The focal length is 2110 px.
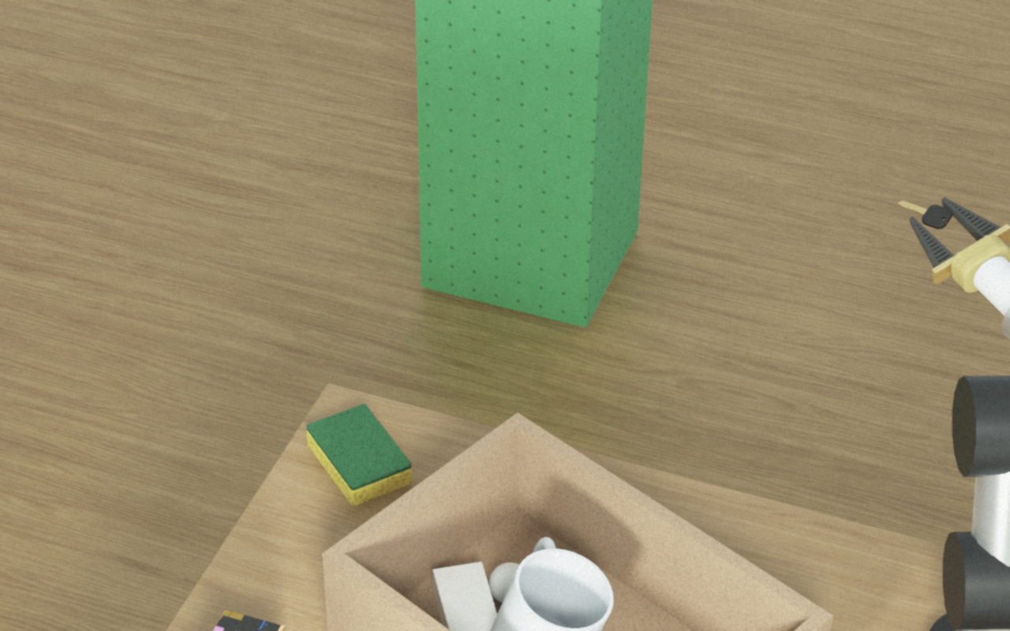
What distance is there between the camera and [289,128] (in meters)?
3.877

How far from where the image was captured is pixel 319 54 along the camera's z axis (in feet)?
13.335

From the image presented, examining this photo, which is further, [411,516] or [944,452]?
[944,452]

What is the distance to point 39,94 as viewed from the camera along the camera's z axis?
395.3 cm

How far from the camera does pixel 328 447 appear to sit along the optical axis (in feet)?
7.069

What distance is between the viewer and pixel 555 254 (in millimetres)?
3375

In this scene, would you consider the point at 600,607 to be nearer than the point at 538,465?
Yes

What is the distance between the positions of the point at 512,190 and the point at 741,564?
4.887ft

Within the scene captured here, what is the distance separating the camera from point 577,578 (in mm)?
1937

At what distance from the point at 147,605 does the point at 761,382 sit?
3.378 feet

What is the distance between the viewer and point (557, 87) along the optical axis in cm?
317.2

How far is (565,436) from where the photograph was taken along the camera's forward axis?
128.25 inches

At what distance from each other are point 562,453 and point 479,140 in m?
1.335

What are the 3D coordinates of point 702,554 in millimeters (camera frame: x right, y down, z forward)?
(181, 219, 1936)

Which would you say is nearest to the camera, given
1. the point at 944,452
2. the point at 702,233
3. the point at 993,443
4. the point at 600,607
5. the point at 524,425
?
the point at 993,443

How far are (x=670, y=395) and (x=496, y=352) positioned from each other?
29.2 cm

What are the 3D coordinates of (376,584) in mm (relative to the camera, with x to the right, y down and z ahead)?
(-115, 240, 1889)
